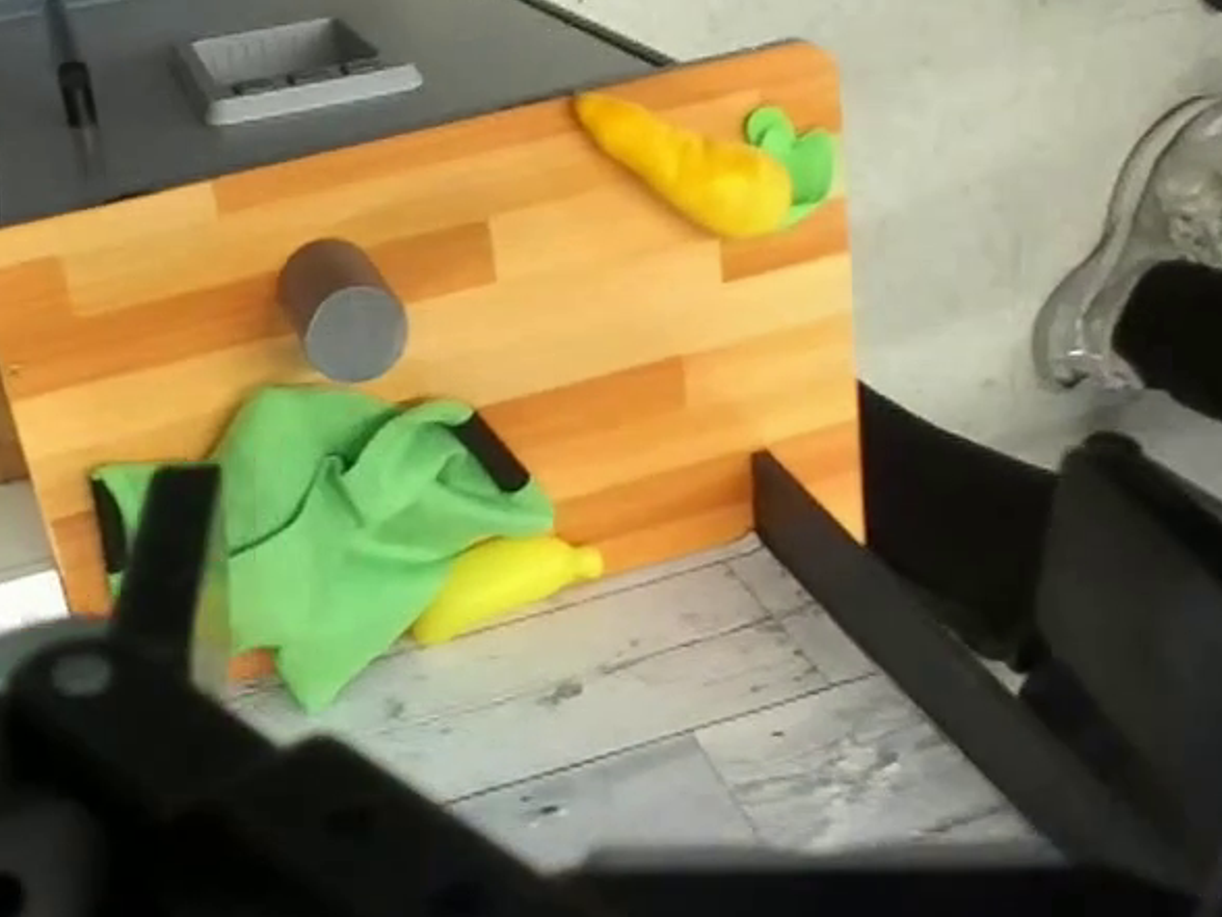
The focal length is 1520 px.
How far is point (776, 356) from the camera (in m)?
0.735
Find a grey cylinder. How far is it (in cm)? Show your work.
Location: (339, 308)
Opposite edges: (294, 333), (390, 287)
Size in the image = sqrt((390 - 294)^2 + (333 - 287)^2) = 106 px
Real size ≈ 4.3 cm
Distance = focal length * real size / size in the image = 1520 * 4.3 / 106 = 61.7 cm
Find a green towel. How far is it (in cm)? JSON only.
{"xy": [335, 535], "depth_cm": 68.7}
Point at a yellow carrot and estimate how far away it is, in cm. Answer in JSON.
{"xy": [701, 167], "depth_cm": 65.1}
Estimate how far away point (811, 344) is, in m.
0.735
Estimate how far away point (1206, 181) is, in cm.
131.3
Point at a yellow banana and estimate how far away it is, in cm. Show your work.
Location: (493, 589)
Opposite edges: (423, 612), (579, 543)
Size in the image = sqrt((579 - 423)^2 + (612 - 543)^2) = 171 px
Real size ≈ 8.1 cm
Distance = focal length * real size / size in the image = 1520 * 8.1 / 171 = 72.0 cm
